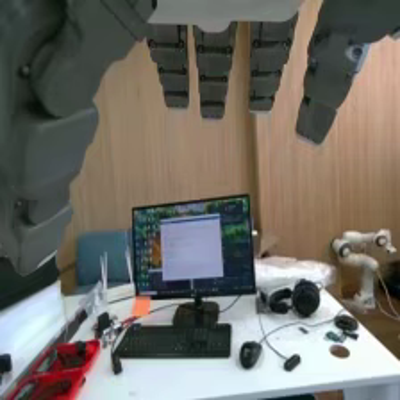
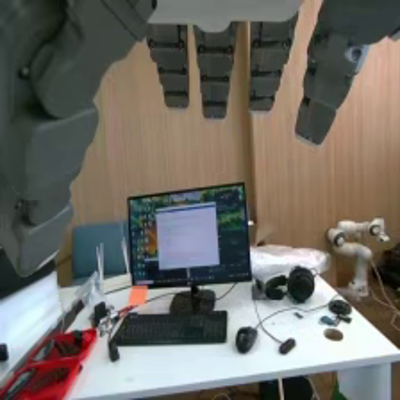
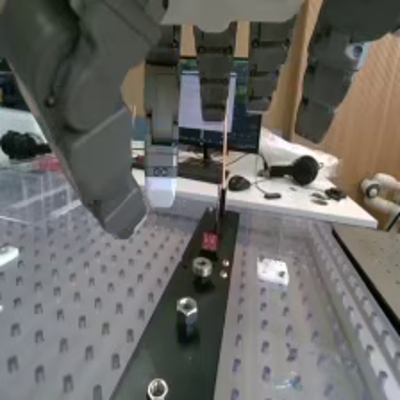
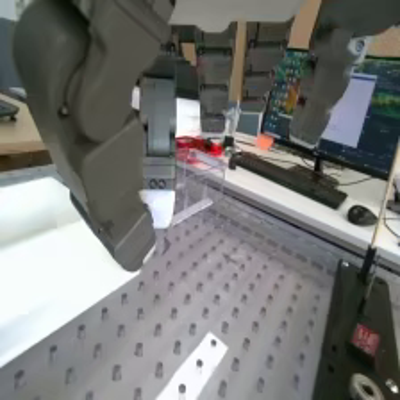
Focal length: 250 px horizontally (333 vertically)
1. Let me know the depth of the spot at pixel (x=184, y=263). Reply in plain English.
I'd estimate 0.33 m.
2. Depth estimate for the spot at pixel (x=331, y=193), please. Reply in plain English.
0.90 m from the camera.
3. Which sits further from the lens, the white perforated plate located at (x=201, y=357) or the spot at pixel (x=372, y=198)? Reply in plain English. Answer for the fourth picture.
My answer is the spot at pixel (x=372, y=198).
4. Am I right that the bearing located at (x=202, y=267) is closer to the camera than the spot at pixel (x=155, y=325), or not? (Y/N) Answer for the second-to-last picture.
N.
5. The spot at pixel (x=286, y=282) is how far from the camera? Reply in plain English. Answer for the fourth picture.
The camera is 0.33 m from the spot at pixel (x=286, y=282).
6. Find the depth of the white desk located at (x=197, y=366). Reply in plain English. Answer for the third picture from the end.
Close to 0.78 m.
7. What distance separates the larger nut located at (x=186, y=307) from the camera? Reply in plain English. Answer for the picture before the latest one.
Roughly 0.22 m.
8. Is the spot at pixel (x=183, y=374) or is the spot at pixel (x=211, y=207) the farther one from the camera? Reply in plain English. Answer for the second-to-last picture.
The spot at pixel (x=211, y=207) is further away.
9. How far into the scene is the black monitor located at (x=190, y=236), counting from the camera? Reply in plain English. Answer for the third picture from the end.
Around 1.10 m.
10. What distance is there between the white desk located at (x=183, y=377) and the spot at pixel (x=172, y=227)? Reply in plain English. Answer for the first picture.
The distance is about 0.47 m.
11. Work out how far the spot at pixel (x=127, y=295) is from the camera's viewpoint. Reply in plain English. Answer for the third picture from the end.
Looks like 1.29 m.
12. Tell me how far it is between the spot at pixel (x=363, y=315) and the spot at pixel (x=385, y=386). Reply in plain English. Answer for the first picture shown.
Roughly 2.14 m in a straight line.
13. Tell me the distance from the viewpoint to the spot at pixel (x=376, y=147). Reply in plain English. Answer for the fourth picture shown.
Depth: 0.91 m.
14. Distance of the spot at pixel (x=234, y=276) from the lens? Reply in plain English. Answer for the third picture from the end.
Close to 1.06 m.
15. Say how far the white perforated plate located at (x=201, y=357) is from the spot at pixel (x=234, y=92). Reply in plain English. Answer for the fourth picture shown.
They're about 3.09 m apart.
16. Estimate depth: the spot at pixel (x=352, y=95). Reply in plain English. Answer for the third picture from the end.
About 2.71 m from the camera.
